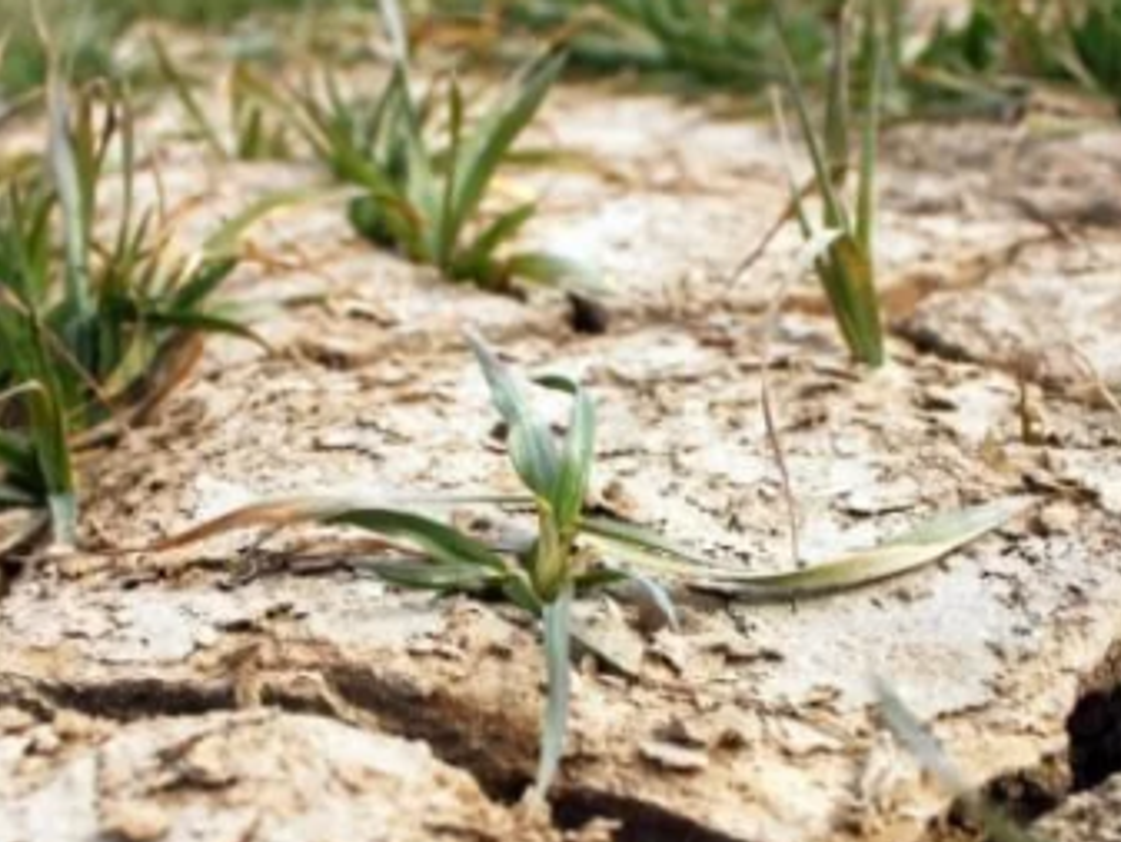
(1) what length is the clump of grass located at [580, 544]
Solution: 18 cm.
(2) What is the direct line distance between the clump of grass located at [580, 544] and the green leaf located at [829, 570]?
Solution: 5 cm.
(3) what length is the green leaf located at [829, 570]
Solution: 9 cm.
